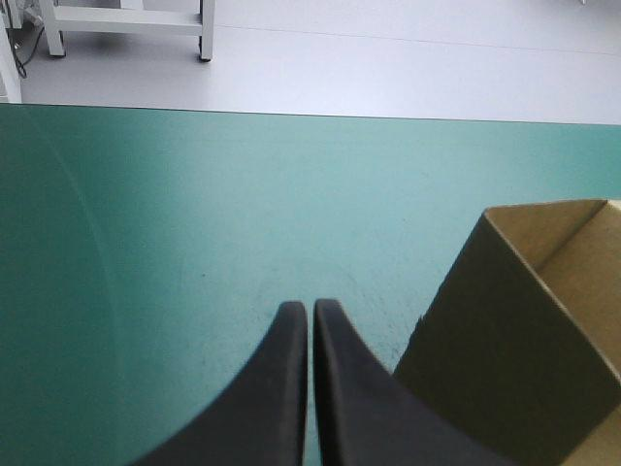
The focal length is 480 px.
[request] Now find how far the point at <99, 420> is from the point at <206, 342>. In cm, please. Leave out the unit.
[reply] 9.7
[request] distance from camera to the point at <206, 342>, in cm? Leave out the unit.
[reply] 41.5
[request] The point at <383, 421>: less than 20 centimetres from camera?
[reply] Yes
